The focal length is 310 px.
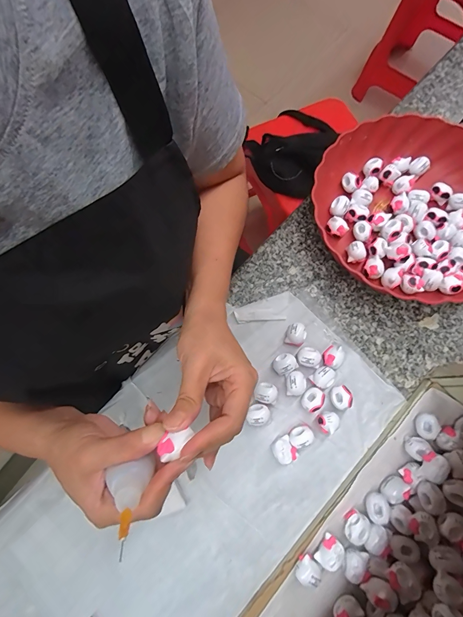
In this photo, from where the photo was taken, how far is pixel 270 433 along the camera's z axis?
338mm

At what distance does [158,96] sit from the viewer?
17.8 centimetres

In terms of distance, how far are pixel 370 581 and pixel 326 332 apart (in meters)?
0.23

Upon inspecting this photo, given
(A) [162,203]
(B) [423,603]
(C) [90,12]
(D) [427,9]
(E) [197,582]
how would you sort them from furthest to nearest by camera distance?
1. (D) [427,9]
2. (E) [197,582]
3. (B) [423,603]
4. (A) [162,203]
5. (C) [90,12]

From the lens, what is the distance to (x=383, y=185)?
422 mm

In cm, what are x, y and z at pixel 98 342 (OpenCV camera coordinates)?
(-10.8, 2.8, 25.0)

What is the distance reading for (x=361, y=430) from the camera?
33.4 cm

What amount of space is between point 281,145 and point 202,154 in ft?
1.66

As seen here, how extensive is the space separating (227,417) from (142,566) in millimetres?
222

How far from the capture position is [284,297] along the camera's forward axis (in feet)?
1.22

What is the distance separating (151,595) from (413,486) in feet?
0.89

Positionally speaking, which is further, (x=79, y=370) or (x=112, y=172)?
(x=79, y=370)

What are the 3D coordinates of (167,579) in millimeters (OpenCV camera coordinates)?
(-63, 264, 301)

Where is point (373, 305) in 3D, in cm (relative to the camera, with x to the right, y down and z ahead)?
(17.2, -0.4, 37.6)

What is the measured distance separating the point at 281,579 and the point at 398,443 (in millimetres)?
172

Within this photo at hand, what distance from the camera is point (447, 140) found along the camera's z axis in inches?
15.48

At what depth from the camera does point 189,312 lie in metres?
0.26

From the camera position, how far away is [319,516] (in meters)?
0.31

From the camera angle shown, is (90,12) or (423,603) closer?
(90,12)

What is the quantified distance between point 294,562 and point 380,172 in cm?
45.4

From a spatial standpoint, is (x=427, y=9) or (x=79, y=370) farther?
(x=427, y=9)

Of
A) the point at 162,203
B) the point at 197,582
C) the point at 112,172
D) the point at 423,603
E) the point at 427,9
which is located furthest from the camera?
the point at 427,9

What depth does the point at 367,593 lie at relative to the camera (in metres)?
0.27
